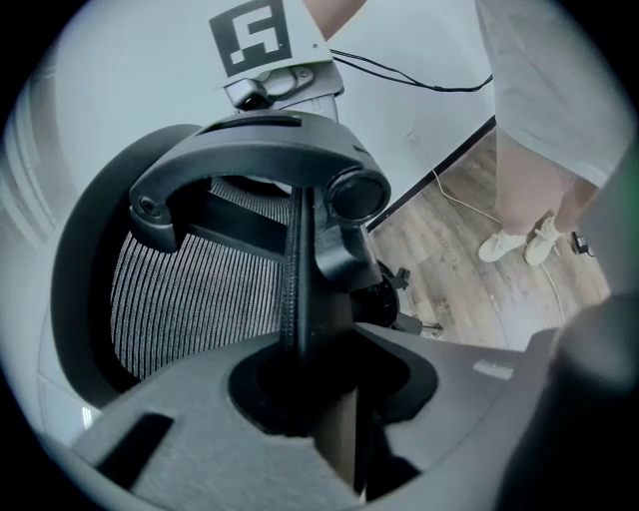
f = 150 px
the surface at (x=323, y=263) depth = 8.2 cm
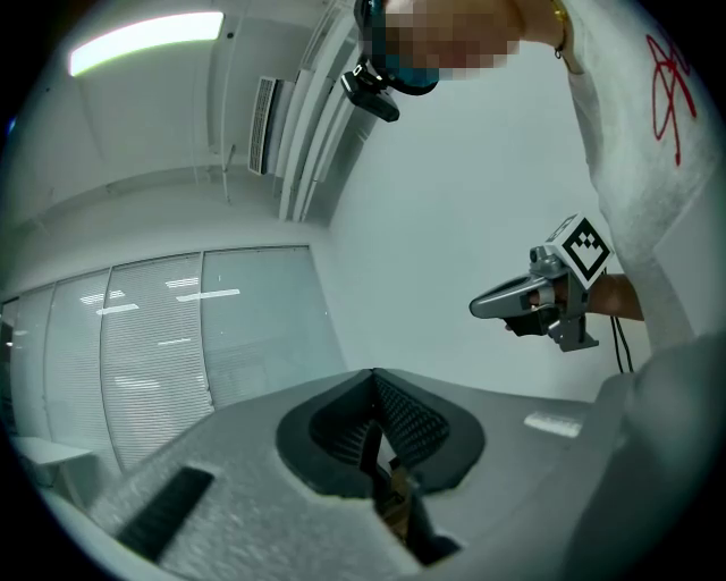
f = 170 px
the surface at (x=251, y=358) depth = 124.6 cm
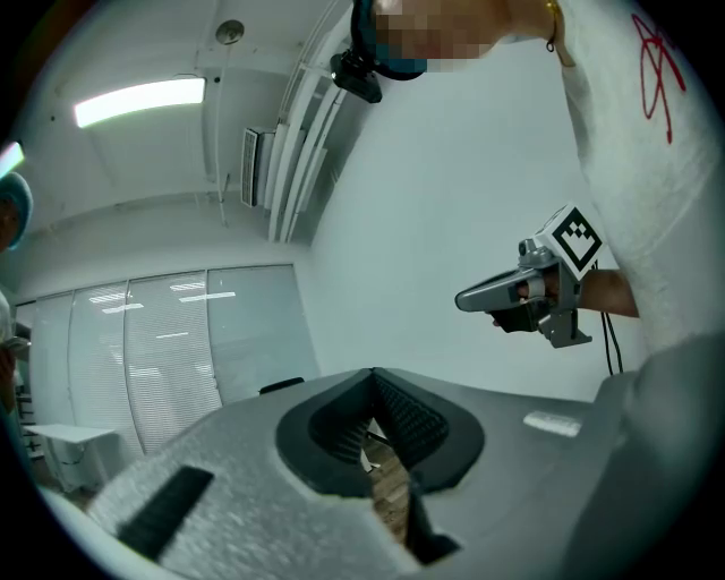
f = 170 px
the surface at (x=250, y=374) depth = 139.4 cm
